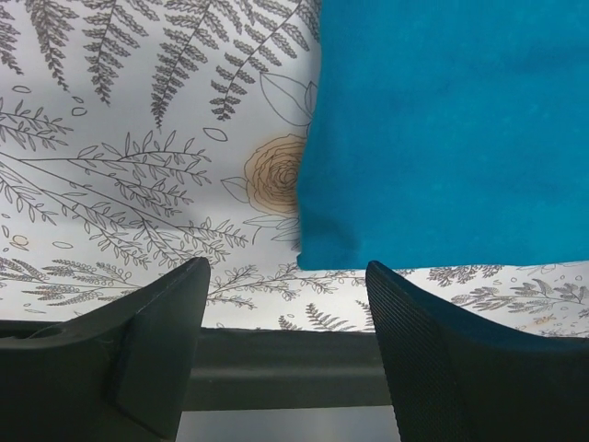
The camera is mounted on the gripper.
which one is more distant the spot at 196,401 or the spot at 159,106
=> That's the spot at 196,401.
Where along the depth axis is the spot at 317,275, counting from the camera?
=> Maybe 19.6 cm.
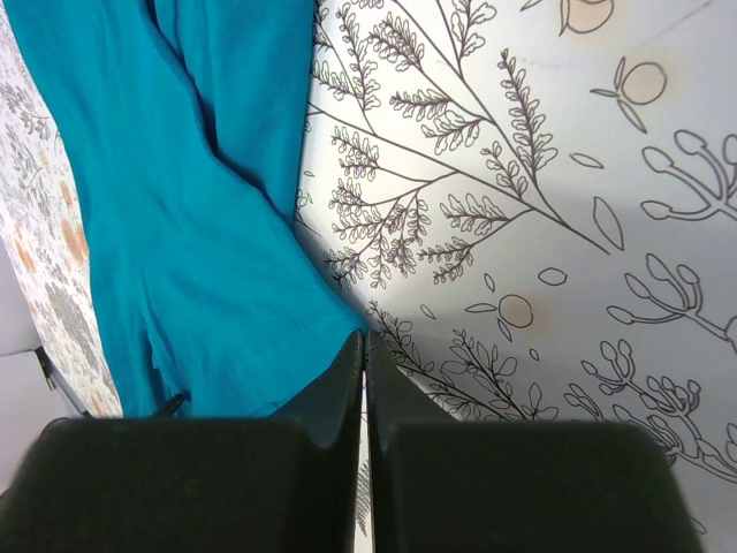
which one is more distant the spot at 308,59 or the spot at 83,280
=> That's the spot at 83,280.
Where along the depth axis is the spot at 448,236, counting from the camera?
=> Maybe 11.7 cm.
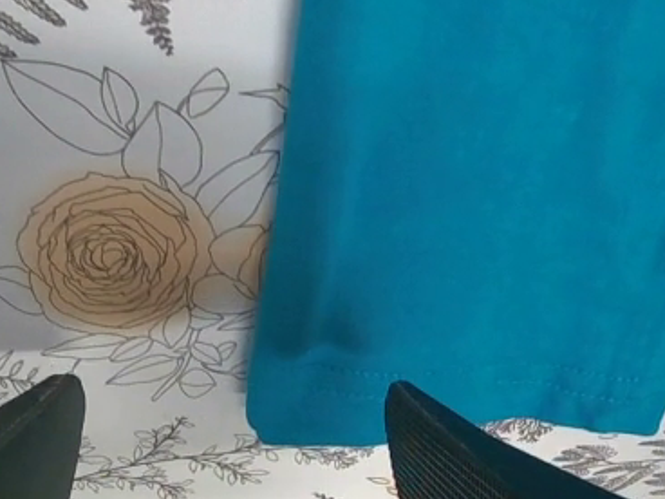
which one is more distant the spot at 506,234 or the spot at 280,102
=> That's the spot at 506,234.
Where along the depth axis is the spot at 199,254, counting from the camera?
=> Maybe 14.9 cm.
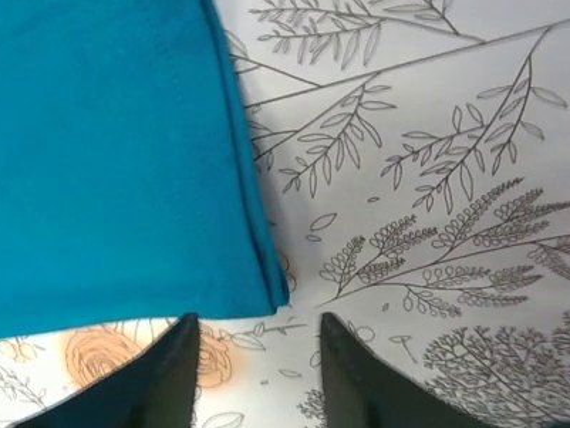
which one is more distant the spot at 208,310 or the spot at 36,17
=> That's the spot at 208,310.
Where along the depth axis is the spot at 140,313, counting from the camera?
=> Maybe 19.3 cm.
